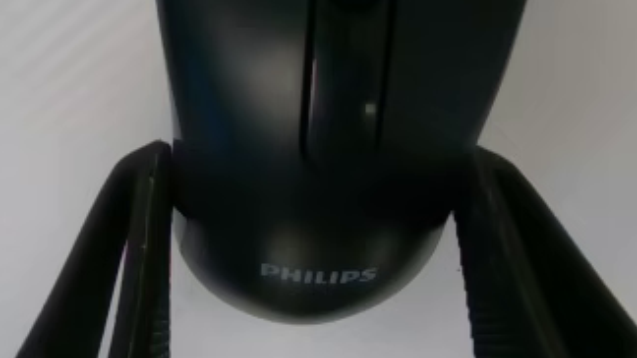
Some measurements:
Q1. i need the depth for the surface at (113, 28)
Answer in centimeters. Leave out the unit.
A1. 14.6

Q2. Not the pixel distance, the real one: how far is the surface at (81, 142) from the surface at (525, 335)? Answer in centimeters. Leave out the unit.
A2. 12.0

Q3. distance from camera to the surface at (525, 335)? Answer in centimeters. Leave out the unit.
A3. 8.6

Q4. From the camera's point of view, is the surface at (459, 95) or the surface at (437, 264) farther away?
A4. surface at (437, 264)

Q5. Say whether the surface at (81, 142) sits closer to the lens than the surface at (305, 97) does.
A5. No

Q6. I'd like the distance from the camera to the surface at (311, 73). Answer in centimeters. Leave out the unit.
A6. 9.3

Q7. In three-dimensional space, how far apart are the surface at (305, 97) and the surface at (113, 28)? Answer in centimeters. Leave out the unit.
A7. 7.3

